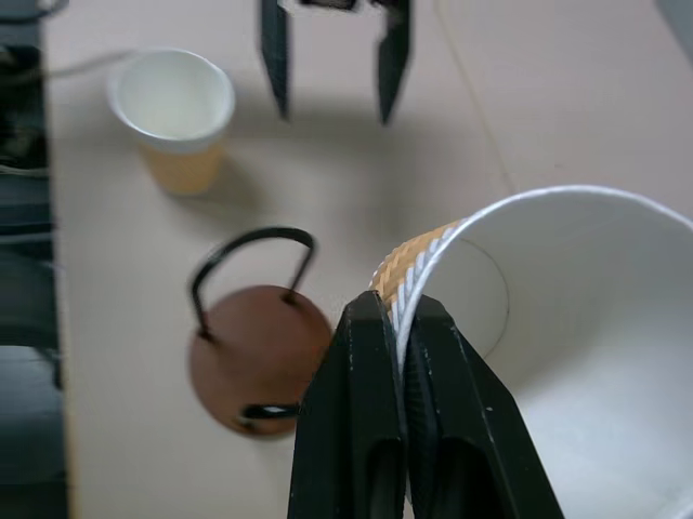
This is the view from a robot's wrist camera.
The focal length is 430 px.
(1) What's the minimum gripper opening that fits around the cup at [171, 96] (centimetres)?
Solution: Something like 7.3 centimetres.
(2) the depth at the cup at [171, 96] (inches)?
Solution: Somewhere near 12.3 inches.
